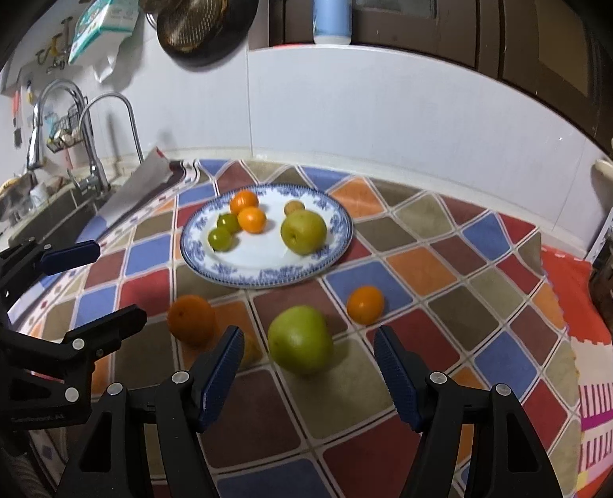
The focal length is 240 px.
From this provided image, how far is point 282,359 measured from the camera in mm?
152

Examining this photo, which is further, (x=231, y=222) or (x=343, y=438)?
(x=231, y=222)

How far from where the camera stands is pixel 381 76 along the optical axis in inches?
10.66

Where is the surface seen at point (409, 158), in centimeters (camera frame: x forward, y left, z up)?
(33.3, -15.8, 14.1)

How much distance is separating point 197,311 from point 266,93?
0.348 m

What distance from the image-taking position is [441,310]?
213 millimetres

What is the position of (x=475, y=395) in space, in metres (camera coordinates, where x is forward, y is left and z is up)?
(0.060, -0.062, -0.052)

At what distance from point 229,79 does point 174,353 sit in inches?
16.58

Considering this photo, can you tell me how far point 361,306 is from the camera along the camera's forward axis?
0.634 feet

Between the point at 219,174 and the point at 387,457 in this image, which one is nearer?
the point at 387,457

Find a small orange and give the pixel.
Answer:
(365, 304)

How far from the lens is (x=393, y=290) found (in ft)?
0.771

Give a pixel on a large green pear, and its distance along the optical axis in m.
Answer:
(301,340), 0.147 m

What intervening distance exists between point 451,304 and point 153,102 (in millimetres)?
661

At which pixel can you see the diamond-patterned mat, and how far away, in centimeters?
(419,267), 26.1 centimeters

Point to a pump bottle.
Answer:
[332, 17]

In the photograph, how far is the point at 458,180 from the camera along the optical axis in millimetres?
321

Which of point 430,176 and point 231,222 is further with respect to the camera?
point 430,176

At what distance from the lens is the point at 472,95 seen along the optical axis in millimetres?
233

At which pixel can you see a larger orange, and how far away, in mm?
(192,319), 168 mm

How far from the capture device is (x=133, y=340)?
0.178 meters

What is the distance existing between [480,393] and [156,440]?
0.204 metres

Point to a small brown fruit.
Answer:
(293,207)
